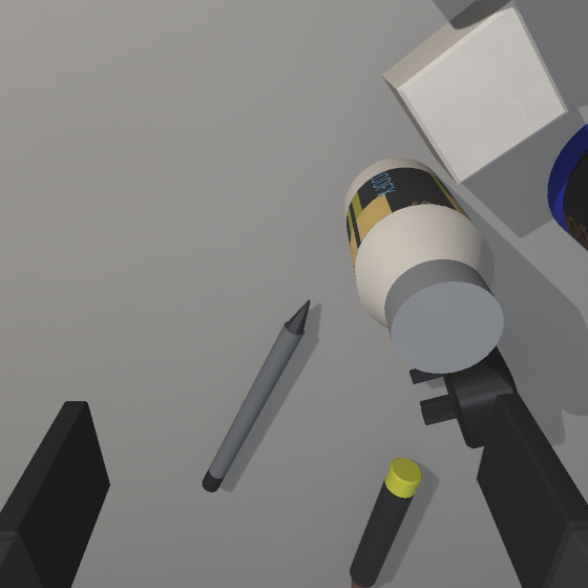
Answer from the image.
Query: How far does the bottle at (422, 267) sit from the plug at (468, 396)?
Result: 4.1 inches
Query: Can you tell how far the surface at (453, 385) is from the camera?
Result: 8.7 inches
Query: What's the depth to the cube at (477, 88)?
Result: 6.1 inches
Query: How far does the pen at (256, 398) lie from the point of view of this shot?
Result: 10.2 inches
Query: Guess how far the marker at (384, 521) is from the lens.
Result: 11.6 inches
